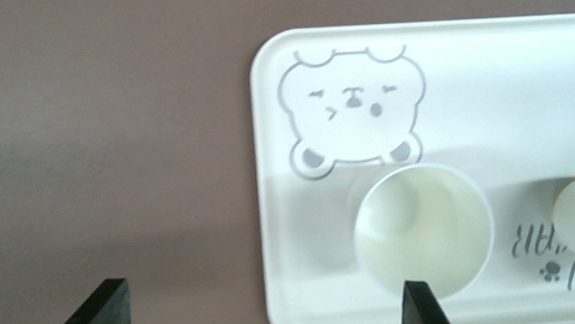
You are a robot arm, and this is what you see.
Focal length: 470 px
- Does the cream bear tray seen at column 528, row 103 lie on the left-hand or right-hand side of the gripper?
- right
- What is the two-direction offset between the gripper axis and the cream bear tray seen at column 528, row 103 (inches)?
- right 7.0 in; up 2.6 in
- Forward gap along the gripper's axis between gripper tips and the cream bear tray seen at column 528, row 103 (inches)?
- about 6.9 in
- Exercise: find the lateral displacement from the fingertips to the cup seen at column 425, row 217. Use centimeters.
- right 10.4 cm
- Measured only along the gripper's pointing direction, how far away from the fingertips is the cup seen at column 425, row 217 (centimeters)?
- about 16.7 cm
